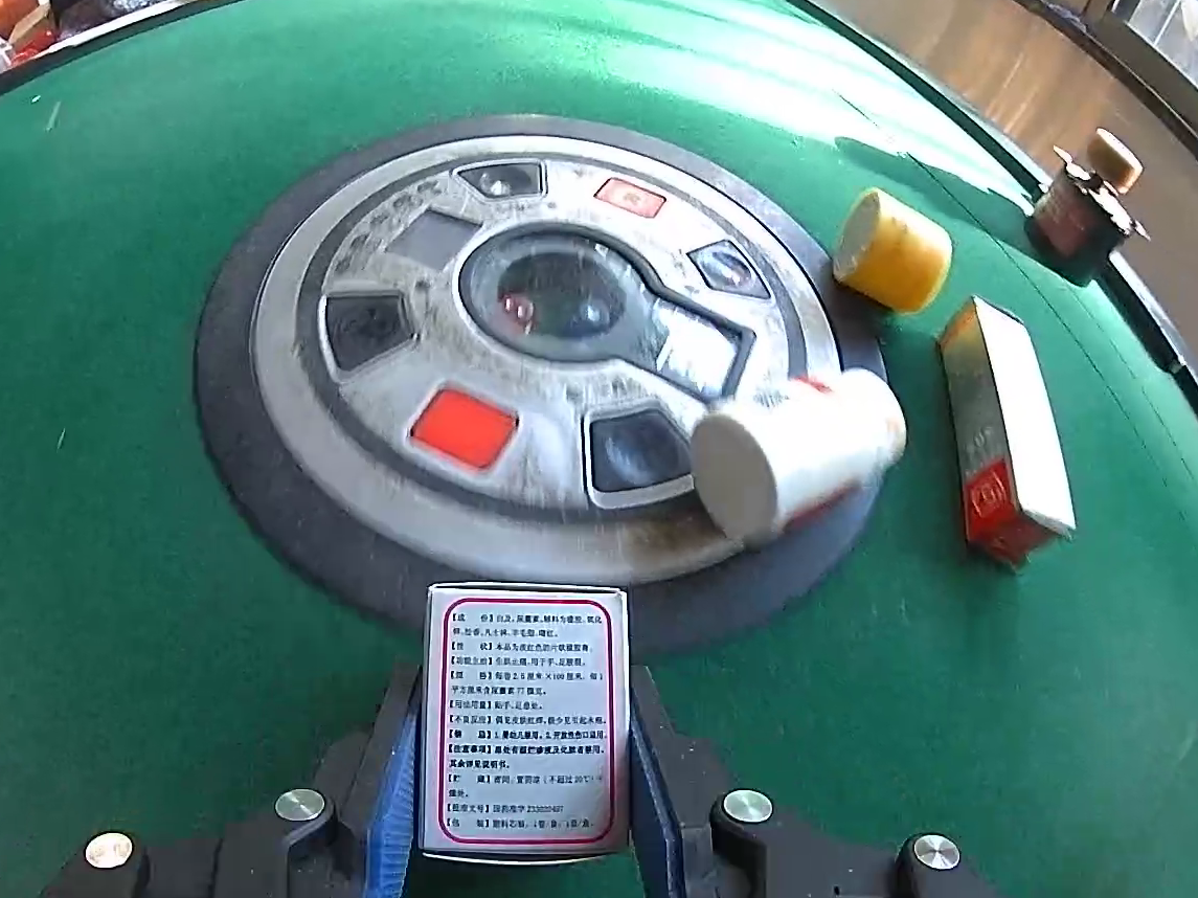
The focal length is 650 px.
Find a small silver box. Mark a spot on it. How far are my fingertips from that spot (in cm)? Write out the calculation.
Where the fingertips would meet: at (518, 704), depth ≈ 13.1 cm
Small silver box: at (524, 720), depth ≈ 10.1 cm
Ahead = object depth − fingertip depth = 10.1 − 13.1 = -3.0 cm
Right of the fingertips ≈ 0.1 cm
Down from the fingertips ≈ -0.5 cm
Total distance = √(ahead² + right² + down²) = √((-3.0)² + 0.1² + (-0.5)²) = 3.0 cm
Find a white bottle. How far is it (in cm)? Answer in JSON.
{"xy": [799, 458], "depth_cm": 13.9}
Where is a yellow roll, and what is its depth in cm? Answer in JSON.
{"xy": [894, 249], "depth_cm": 18.4}
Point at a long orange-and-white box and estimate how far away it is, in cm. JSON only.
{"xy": [1003, 432], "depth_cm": 15.6}
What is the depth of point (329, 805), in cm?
7.8
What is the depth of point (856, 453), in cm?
14.2
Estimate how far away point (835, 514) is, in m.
0.170
